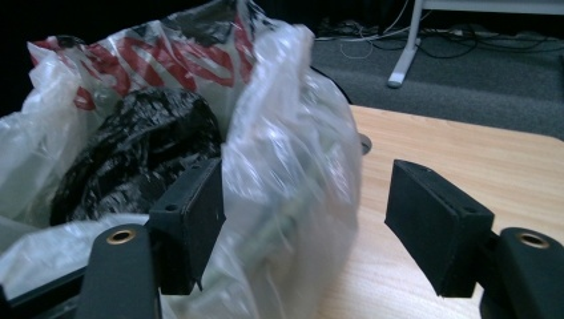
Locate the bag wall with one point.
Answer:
[293,200]

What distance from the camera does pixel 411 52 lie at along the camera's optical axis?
1.583m

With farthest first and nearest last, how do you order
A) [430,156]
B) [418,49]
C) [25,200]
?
[418,49]
[430,156]
[25,200]

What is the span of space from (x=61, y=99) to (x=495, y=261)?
0.865 feet

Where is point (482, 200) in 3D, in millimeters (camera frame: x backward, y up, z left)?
(-321, -45, -226)

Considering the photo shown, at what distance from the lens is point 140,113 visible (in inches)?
8.59

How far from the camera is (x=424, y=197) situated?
0.262ft

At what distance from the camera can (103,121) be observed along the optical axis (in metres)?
0.238

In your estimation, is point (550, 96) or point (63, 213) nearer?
point (63, 213)

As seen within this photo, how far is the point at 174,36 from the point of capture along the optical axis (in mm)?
249

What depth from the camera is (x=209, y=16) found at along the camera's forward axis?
0.800ft

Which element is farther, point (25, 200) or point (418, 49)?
point (418, 49)

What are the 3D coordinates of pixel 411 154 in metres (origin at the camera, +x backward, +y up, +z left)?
(-0.377, 0.007, -0.171)

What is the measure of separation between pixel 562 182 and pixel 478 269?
0.367 m

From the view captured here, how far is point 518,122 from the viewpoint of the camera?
118.1cm

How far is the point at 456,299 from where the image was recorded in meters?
0.262

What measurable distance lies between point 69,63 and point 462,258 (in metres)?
0.275

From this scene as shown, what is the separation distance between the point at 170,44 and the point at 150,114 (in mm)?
72
